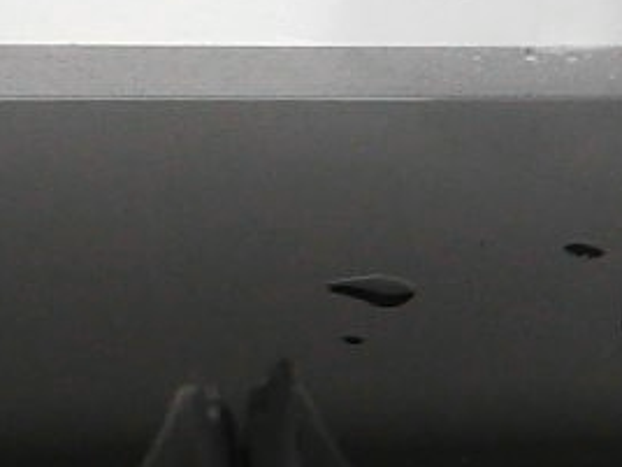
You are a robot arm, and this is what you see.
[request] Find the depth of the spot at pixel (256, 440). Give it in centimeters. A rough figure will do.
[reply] 10 cm.
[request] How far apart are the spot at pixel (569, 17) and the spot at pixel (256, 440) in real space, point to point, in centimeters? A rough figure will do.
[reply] 52 cm.
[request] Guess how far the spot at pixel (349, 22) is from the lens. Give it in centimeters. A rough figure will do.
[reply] 57 cm.
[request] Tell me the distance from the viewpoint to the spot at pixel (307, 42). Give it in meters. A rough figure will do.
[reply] 0.57 m.
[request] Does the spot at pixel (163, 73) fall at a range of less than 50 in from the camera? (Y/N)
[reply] Y.
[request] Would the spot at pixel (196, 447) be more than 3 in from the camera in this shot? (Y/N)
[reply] Y.
